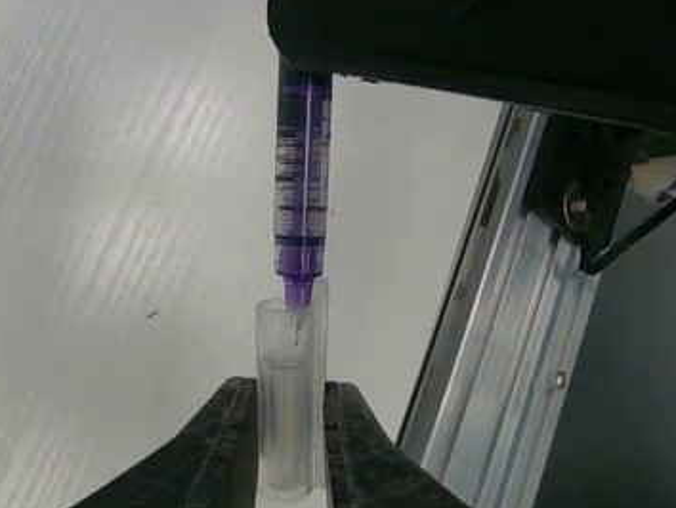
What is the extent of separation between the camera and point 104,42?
0.289 meters

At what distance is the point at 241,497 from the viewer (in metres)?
0.109

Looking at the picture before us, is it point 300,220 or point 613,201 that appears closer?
point 300,220

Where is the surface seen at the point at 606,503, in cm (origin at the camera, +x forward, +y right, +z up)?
(45.8, 16.7, -15.5)

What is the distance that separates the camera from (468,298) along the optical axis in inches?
15.67

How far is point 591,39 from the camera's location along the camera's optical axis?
98mm

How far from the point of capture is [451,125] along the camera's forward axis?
0.395 m

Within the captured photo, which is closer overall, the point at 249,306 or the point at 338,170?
the point at 249,306

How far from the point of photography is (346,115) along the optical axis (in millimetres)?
356

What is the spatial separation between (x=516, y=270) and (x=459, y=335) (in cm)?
5.5

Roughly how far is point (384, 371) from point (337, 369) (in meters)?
0.029

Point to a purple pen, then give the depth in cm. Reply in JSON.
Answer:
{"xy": [304, 186], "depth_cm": 13.3}

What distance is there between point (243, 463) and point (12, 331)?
184 mm

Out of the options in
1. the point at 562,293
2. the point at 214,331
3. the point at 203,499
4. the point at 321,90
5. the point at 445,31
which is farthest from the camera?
the point at 562,293

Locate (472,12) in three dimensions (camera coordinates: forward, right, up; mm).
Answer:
(106, 18, 33)

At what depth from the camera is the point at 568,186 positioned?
43.2 centimetres

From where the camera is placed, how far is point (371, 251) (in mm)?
361

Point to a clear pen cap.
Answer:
(289, 417)

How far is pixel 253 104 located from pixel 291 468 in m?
0.212
